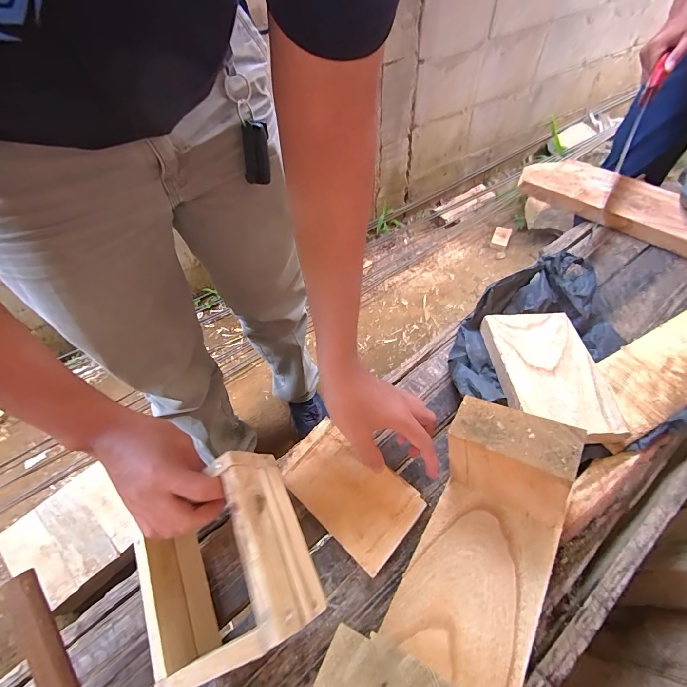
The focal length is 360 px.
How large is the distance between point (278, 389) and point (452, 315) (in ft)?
2.353

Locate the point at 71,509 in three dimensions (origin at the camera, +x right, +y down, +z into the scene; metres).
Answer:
(-0.655, 0.399, 0.855)

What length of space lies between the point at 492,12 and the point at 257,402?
5.080 ft

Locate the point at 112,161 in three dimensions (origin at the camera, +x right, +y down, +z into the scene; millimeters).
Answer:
(-238, -188, 366)

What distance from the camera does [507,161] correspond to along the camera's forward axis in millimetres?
1769

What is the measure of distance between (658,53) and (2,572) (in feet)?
5.901

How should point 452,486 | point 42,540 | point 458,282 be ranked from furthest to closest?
point 458,282
point 42,540
point 452,486

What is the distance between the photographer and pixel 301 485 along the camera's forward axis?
16.90 inches

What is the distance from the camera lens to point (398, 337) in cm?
131.9

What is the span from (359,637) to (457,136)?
174.7cm

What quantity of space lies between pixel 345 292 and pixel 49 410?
0.946 ft

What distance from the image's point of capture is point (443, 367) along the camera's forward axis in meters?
0.517

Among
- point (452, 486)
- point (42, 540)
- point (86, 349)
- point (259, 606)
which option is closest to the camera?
point (259, 606)

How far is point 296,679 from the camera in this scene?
1.116ft

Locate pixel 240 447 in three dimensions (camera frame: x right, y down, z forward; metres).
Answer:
(-0.264, 0.266, 0.913)

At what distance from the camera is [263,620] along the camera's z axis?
10.53 inches

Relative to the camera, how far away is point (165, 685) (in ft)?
0.977

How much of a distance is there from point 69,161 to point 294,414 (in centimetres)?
77.8

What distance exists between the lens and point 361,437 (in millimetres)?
364

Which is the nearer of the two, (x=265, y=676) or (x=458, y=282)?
(x=265, y=676)

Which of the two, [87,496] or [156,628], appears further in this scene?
[87,496]

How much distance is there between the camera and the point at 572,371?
44.3 cm

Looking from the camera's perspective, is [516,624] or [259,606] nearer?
[259,606]
